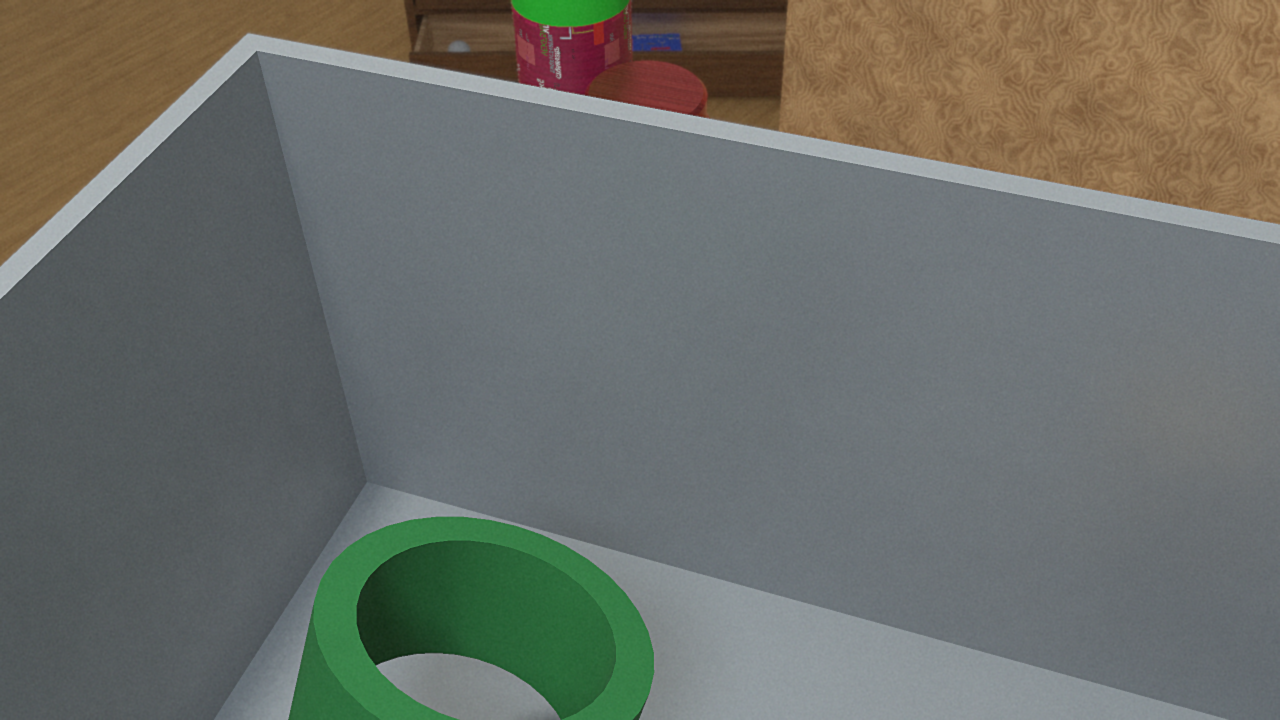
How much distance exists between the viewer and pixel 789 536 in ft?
1.639

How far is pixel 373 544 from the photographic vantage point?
1.280 ft

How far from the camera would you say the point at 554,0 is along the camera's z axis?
0.620 meters

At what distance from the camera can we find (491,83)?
405 millimetres

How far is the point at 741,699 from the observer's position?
1.624 ft

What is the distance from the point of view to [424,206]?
444 millimetres

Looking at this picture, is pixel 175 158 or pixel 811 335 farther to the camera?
pixel 811 335

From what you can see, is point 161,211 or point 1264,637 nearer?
point 161,211

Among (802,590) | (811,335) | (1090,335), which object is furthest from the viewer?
(802,590)

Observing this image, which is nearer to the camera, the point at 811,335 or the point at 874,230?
the point at 874,230

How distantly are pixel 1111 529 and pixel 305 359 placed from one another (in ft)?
0.978

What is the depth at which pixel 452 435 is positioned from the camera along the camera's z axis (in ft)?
1.735

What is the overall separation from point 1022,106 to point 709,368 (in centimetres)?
49.3

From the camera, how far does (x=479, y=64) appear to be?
2121mm

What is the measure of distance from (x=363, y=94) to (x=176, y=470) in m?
0.139

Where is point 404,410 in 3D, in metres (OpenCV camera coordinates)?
(-0.096, 0.020, 0.528)

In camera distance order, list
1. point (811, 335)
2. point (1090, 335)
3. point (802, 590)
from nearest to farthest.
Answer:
point (1090, 335) < point (811, 335) < point (802, 590)

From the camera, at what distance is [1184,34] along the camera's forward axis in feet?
2.491

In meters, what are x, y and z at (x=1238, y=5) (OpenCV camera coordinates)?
(0.336, -0.199, 0.730)

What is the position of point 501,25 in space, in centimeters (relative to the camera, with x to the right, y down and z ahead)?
(-24.0, -57.8, 225.2)

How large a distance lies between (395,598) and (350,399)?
152 mm

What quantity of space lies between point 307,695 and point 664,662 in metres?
0.182

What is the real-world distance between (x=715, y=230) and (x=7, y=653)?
24.2 centimetres
